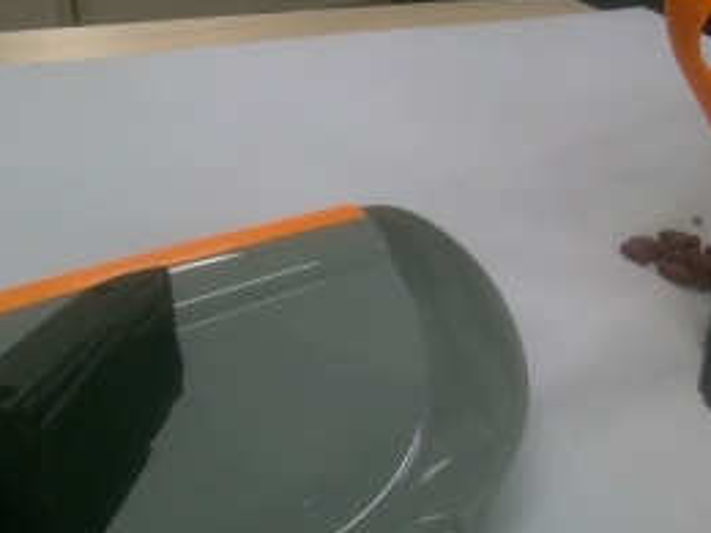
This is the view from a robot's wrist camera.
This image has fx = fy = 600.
How far is the dustpan at (321,378) to the spot at (220,452)?
Approximately 4 centimetres.
For my depth test, please say which of the spot at (266,271) and the spot at (611,444) is the farther object.
The spot at (266,271).
please estimate depth for the spot at (520,351)
Approximately 21 centimetres.
Can you tell how far the dustpan at (321,378) is from the camera?
Approximately 20 centimetres.
What distance is the spot at (624,430) from the camera at?
Approximately 20 centimetres.
Tell me the distance from the viewpoint to the spot at (622,468).
Approximately 19 centimetres.
